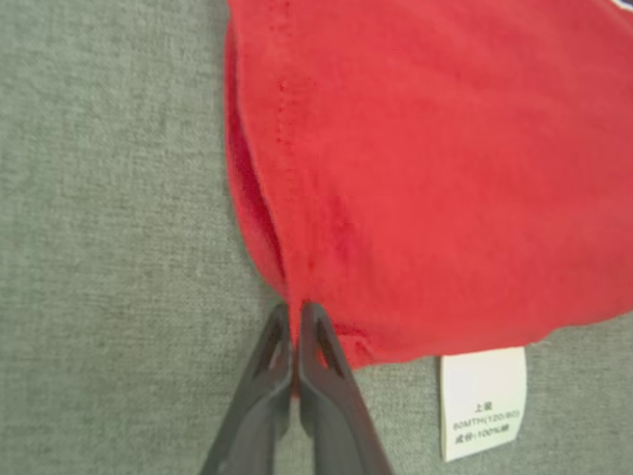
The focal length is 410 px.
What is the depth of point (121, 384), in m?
0.088
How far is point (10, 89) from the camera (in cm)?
8.5
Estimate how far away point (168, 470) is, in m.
0.089
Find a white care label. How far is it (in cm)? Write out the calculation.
Pixel: (482, 402)
Edges: (481, 353), (485, 451)
Size in the image = √((485 - 481)² + (451 - 353)²) = 98 px
Real size ≈ 2.7 cm
Depth = focal length × real size / size in the image = 410 × 2.7 / 98 = 11.3 cm
